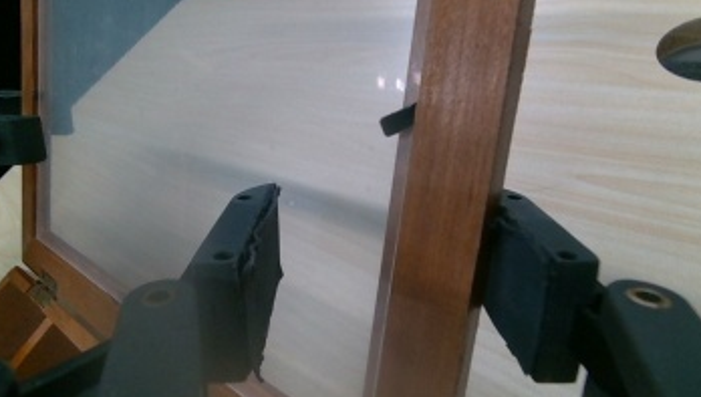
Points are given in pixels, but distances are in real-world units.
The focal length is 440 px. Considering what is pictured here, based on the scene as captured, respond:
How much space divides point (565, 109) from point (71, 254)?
10.13 inches

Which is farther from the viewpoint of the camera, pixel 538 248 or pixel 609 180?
pixel 609 180

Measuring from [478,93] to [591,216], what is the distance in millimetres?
143

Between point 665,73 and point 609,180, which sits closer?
point 609,180

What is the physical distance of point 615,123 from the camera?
213 mm

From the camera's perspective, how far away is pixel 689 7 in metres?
0.24

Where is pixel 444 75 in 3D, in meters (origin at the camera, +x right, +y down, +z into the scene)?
(0.017, -0.022, 0.080)

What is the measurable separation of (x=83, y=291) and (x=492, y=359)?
17.7 cm

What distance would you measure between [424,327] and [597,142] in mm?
170

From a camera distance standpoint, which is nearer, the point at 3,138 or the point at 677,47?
the point at 3,138

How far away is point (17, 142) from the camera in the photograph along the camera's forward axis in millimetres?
196

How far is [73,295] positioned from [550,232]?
0.21m

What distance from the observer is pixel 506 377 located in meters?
0.17

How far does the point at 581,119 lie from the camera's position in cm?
22.1

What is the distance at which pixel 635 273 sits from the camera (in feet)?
0.56

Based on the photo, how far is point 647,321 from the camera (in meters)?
0.06

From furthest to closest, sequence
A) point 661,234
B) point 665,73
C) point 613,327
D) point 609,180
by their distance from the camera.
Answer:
point 665,73, point 609,180, point 661,234, point 613,327

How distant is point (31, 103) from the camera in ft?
0.74

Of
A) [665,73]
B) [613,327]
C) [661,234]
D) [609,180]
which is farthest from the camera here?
[665,73]

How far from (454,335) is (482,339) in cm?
10.5

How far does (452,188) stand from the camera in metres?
0.08

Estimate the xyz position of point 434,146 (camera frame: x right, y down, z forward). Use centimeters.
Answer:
(1.5, -1.0, 8.0)

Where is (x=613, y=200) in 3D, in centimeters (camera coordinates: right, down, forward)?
(11.3, 0.1, 19.1)
